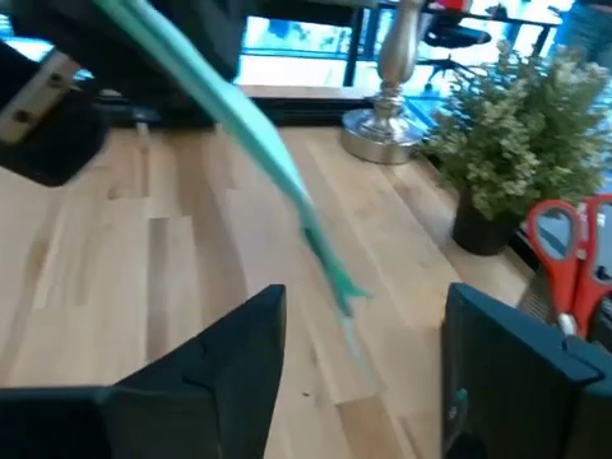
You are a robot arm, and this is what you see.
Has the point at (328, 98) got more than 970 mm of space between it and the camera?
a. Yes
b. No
b. No
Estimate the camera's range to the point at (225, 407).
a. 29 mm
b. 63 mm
b. 63 mm
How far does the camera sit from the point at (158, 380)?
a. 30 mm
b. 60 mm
b. 60 mm
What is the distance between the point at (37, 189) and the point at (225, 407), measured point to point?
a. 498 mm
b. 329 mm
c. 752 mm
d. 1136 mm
a. 498 mm
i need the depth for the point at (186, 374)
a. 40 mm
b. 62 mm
b. 62 mm
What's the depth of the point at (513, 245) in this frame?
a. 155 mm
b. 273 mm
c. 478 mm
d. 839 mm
c. 478 mm
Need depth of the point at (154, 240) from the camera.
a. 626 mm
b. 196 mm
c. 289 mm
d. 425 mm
d. 425 mm
